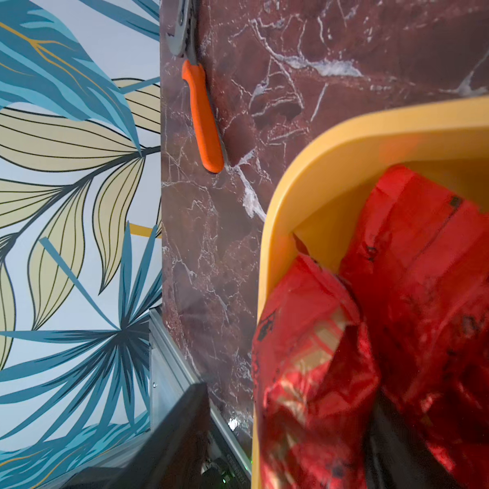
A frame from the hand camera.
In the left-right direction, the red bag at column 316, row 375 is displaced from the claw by 0.9 centimeters to the right.
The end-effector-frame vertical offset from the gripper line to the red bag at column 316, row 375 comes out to 2.8 centimeters up.
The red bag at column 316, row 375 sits 7.0 centimeters from the camera.
